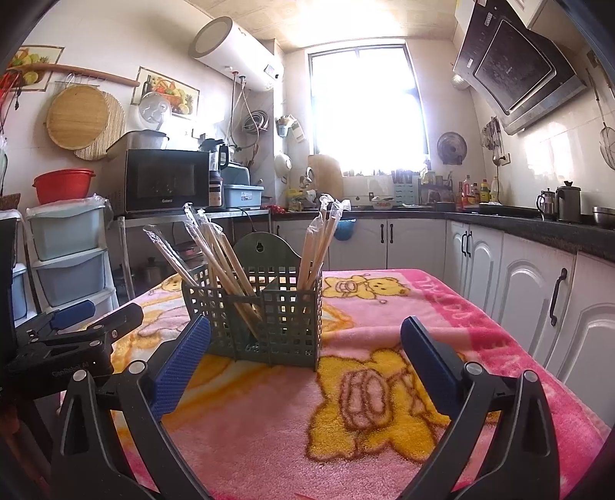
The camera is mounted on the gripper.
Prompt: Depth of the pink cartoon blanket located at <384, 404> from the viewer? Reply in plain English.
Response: From the viewpoint of this photo, the pink cartoon blanket located at <384, 404> is 7.5 in away.

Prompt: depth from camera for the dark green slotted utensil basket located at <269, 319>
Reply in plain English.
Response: The camera is separated from the dark green slotted utensil basket located at <269, 319> by 10.3 in.

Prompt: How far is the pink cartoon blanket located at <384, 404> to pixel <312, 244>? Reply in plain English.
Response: The pink cartoon blanket located at <384, 404> and pixel <312, 244> are 6.9 in apart.

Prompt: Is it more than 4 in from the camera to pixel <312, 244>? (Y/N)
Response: Y.

